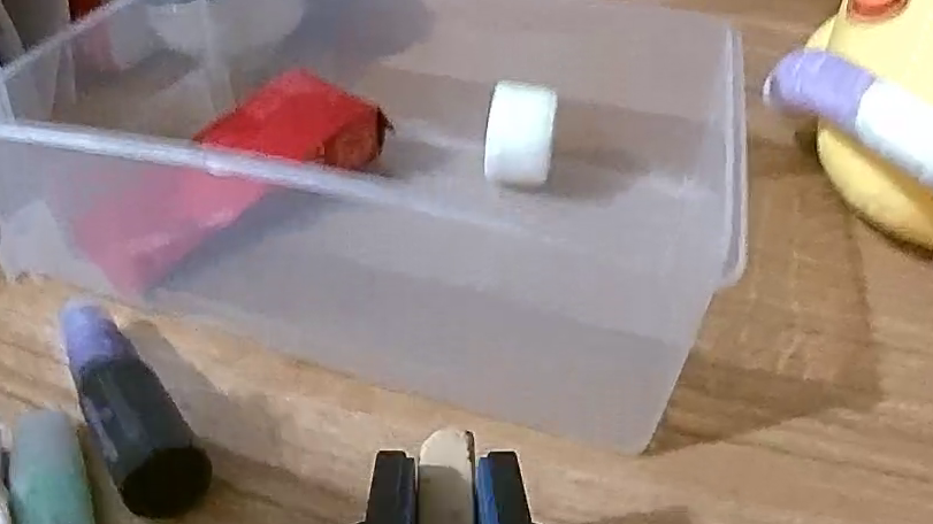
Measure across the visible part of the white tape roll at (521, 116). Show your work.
Physical span ≈ 4.1 cm
Opposite edges: (513, 186), (526, 84)
Span in the image = √((526 − 513)² + (186 − 84)²) = 103 px
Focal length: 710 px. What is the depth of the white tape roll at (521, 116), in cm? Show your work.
Depth = focal length × physical span ÷ span in the image = 710 × 4.1 ÷ 103 = 28.3 cm
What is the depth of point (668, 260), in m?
0.15
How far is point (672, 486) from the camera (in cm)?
18.8
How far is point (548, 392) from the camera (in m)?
0.19
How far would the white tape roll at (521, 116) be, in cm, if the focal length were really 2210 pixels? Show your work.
Depth = focal length × physical span ÷ span in the image = 2210 × 4.1 ÷ 103 = 88.0 cm
